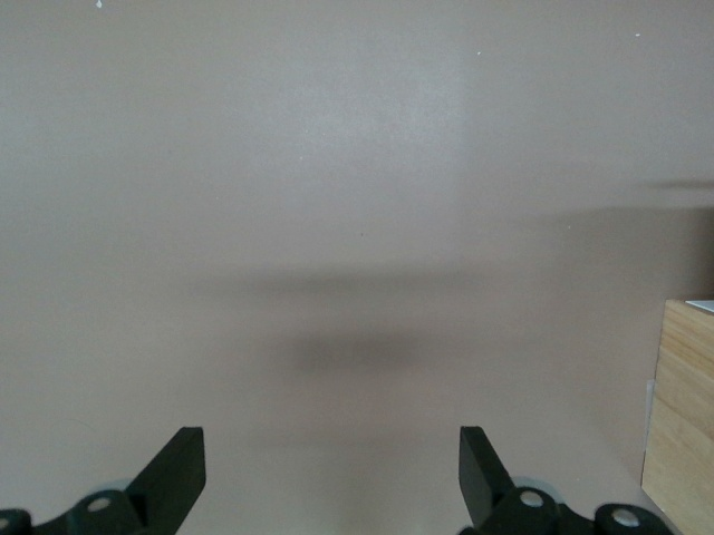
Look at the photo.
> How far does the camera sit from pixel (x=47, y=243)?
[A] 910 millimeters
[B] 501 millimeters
[B]
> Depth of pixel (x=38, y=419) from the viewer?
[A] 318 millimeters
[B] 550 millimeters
[B]
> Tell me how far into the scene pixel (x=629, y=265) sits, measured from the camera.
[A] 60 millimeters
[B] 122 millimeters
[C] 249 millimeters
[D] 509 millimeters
[D]
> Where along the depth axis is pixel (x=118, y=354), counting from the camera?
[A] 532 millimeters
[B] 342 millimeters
[A]
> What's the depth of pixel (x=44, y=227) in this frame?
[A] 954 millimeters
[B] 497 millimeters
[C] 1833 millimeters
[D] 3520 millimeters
[B]
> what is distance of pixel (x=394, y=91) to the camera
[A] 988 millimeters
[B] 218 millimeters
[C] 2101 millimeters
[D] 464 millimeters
[D]
